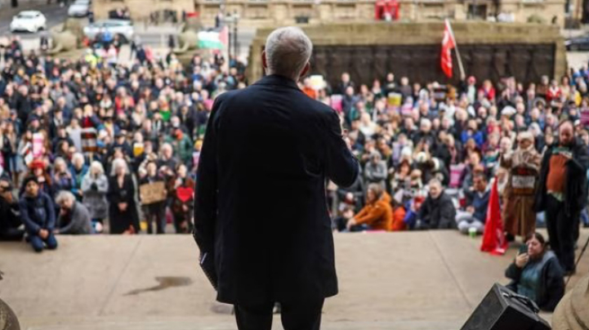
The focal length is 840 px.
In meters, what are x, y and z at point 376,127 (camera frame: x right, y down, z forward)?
(1.56, -0.73, 15.93)

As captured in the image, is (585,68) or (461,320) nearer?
(461,320)

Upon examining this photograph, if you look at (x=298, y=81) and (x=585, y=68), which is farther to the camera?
(x=585, y=68)

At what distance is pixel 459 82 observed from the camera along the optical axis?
25.7 metres

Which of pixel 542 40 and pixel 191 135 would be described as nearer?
pixel 191 135

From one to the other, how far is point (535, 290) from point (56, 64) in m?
22.1

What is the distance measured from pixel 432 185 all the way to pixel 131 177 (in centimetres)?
432

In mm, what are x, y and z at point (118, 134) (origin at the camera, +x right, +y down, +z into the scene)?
(-3088, -539, 14746)

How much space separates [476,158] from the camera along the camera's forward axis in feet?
41.1

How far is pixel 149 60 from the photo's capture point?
91.1 ft

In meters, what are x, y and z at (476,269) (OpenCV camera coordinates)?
(1.79, 1.03, 8.18)

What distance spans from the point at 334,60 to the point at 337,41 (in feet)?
2.08

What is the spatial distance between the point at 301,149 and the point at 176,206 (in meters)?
8.42

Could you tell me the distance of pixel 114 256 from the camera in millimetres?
8549

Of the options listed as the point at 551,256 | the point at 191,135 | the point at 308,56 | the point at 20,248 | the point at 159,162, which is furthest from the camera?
the point at 191,135

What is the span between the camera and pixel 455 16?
49.4m

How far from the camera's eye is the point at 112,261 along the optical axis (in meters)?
8.42

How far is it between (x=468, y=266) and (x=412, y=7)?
1678 inches

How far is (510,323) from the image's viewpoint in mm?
4052

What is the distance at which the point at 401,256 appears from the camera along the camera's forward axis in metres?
8.45

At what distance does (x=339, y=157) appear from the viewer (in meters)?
3.58

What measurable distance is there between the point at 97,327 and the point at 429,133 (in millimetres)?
10435

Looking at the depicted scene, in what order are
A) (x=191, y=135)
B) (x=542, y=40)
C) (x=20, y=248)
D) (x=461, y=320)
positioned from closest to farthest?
1. (x=461, y=320)
2. (x=20, y=248)
3. (x=191, y=135)
4. (x=542, y=40)
